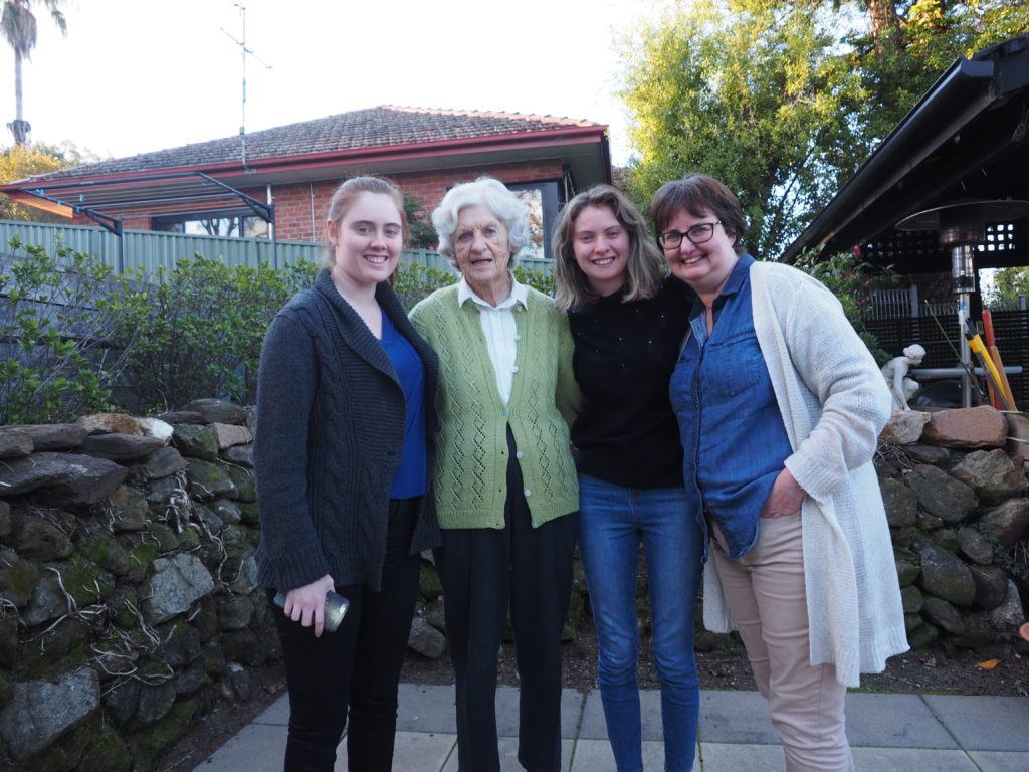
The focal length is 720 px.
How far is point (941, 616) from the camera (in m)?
3.643
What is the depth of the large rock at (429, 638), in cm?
373.6
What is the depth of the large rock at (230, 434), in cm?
349.6
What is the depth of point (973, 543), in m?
3.750
